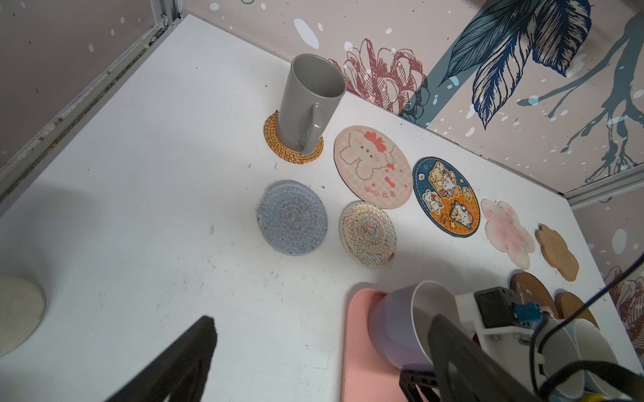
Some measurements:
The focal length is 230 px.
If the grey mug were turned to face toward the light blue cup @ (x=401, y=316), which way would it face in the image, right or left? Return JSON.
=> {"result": "right"}
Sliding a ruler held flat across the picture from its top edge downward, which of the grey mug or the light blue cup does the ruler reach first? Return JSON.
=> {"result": "the grey mug"}
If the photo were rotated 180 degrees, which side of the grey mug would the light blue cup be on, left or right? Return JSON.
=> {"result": "left"}
